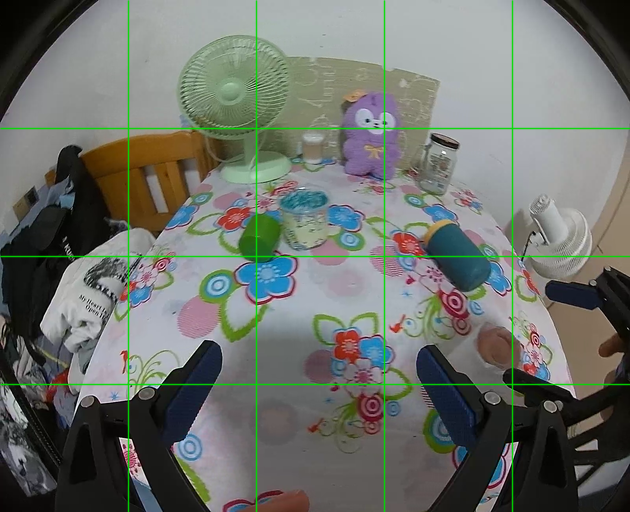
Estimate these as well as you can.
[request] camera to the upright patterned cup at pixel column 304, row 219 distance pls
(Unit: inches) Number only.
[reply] 12.1
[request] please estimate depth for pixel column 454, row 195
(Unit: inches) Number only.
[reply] 20.9
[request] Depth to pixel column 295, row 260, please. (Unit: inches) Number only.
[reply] 13.3
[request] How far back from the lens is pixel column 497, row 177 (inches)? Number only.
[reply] 23.1
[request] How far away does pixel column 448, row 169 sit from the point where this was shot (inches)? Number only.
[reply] 18.3
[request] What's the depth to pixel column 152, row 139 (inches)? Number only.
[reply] 19.7
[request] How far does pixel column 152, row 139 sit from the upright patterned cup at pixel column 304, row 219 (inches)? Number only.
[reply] 23.5
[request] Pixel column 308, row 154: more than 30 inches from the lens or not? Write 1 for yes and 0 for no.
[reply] 0
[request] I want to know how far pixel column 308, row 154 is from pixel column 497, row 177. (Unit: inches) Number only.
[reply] 24.2
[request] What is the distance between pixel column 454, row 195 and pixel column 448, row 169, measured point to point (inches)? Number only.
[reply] 3.6
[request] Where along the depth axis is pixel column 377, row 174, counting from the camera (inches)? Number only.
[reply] 21.0
